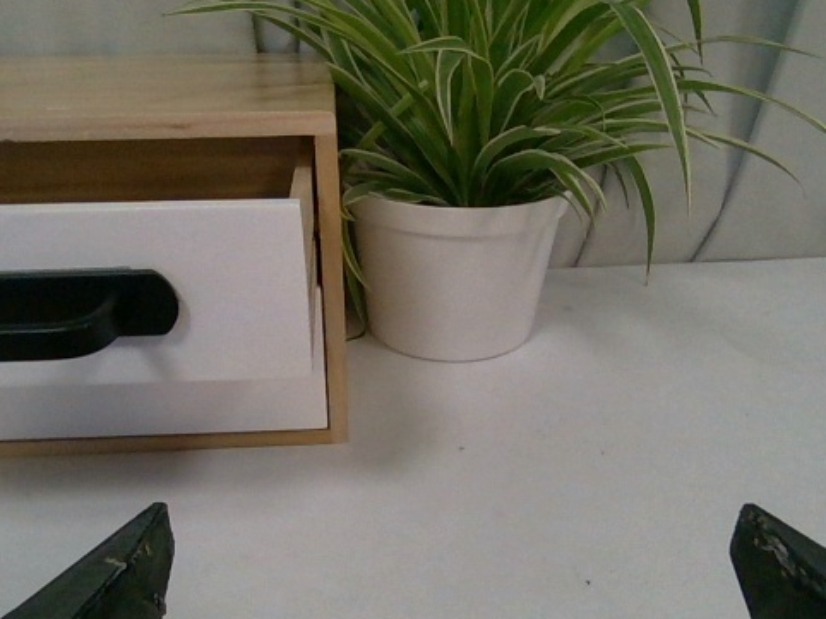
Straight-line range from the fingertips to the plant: 15.4 inches.
